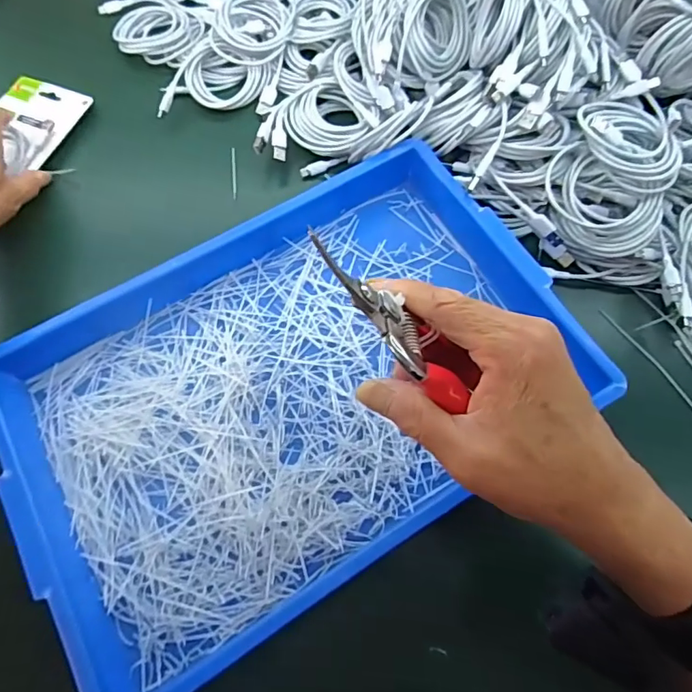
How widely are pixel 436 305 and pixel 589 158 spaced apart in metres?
0.285

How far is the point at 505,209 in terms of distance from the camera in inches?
18.40

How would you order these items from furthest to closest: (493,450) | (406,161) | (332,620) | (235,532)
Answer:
(406,161) > (332,620) > (235,532) > (493,450)

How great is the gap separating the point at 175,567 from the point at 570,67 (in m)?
0.505

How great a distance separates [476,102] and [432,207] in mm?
100

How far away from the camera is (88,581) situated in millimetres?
386

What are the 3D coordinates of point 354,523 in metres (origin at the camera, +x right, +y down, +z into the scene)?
(0.006, 0.129, 0.390)

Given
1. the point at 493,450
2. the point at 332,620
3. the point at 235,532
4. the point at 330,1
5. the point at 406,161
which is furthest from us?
the point at 330,1

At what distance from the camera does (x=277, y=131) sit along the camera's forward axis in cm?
50.4

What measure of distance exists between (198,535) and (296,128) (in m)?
0.381

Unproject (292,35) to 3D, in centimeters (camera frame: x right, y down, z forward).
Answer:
(-5.8, -33.6, 54.3)

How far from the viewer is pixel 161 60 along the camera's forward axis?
0.556 metres

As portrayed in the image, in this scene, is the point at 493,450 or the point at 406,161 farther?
the point at 406,161

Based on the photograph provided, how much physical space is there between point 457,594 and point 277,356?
23.5 centimetres

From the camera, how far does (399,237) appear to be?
1.587ft

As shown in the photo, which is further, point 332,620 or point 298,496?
point 332,620

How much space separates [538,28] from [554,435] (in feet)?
1.214

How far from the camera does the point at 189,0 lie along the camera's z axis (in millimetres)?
587

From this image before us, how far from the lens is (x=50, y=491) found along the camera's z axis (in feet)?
1.317

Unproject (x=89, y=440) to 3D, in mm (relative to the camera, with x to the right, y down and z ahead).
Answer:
(-203, 73, 422)

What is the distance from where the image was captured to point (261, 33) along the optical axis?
0.550 metres

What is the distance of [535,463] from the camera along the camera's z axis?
0.758ft

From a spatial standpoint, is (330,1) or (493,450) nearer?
(493,450)
